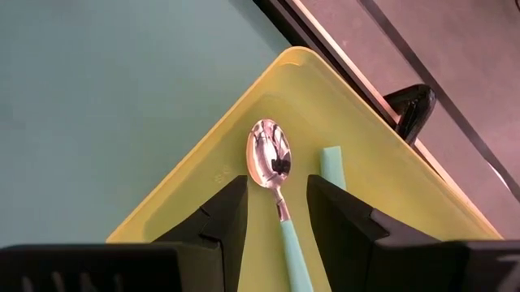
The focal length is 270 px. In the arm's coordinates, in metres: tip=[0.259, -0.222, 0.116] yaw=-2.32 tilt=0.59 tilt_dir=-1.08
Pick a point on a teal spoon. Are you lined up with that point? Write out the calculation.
Teal spoon: at (275, 173)
Where the gripper would land: (241, 195)
Error right in the picture ≈ 0.020 m
Error up in the picture ≈ 0.015 m
Picture right, in the arm's axes = (cos(yaw), sin(yaw)) = (cos(-2.32), sin(-2.32)) = (-0.681, -0.732)
Picture up, in the arm's axes = (-sin(yaw), cos(yaw)) = (0.732, -0.681)
Move = error right * picture right + error up * picture up = 0.020 * (-0.681, -0.732) + 0.015 * (0.732, -0.681) = (-0.003, -0.025) m
New position = tip + move = (0.259, -0.222) + (-0.003, -0.025) = (0.256, -0.247) m
Distance to move = sqrt((-0.003)^2 + (-0.025)^2) = 0.025 m
Lined up (within 0.02 m)? 0.025 >= 0.02, so no
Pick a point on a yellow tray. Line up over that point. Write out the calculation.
Yellow tray: at (366, 163)
Where the gripper would land: (241, 195)
Error right in the picture ≈ 0.114 m
Error up in the picture ≈ 0.029 m
Picture right, in the arm's axes = (cos(yaw), sin(yaw)) = (cos(-2.32), sin(-2.32)) = (-0.681, -0.732)
Picture up, in the arm's axes = (-sin(yaw), cos(yaw)) = (0.732, -0.681)
Move = error right * picture right + error up * picture up = 0.114 * (-0.681, -0.732) + 0.029 * (0.732, -0.681) = (-0.056, -0.103) m
New position = tip + move = (0.259, -0.222) + (-0.056, -0.103) = (0.203, -0.325) m
Distance to move = sqrt((-0.056)^2 + (-0.103)^2) = 0.117 m
Already lined up (within 0.02 m)? 0.117 >= 0.02, so no
